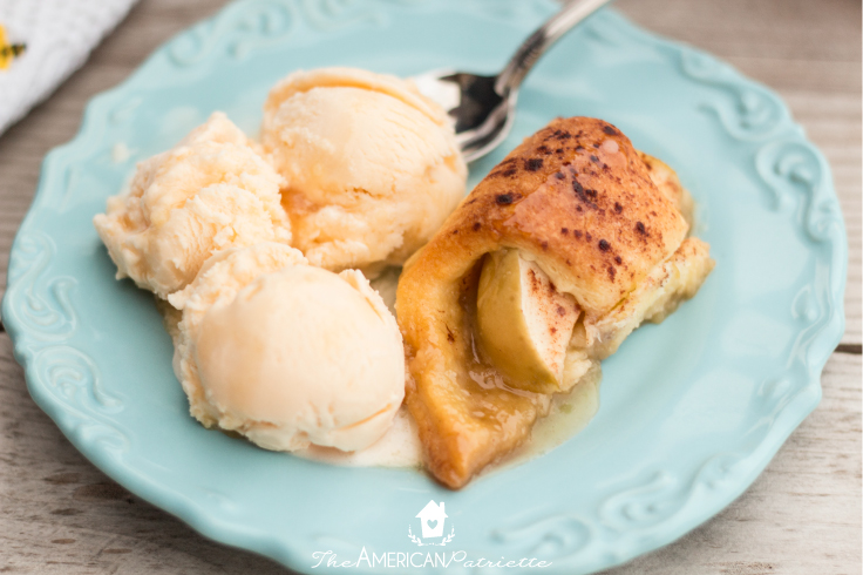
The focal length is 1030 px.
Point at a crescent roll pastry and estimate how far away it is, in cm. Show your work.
Pixel: (537, 286)
Edges: (421, 438), (646, 156)
Size in pixels = √((646 − 421)² + (438 − 156)²) = 361 px
Actual size ≈ 8.9 cm
Depth = focal length × actual size / size in pixels = 1030 × 8.9 / 361 = 25.4 cm
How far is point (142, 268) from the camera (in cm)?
26.6
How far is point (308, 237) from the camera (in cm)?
27.4
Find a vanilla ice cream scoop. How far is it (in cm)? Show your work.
Pixel: (290, 351)
Edges: (175, 297), (400, 403)
Size in pixels = √((400 − 175)² + (403 − 297)²) = 249 px
Actual size ≈ 5.7 cm
Depth = focal length × actual size / size in pixels = 1030 × 5.7 / 249 = 23.6 cm
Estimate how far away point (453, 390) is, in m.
0.252
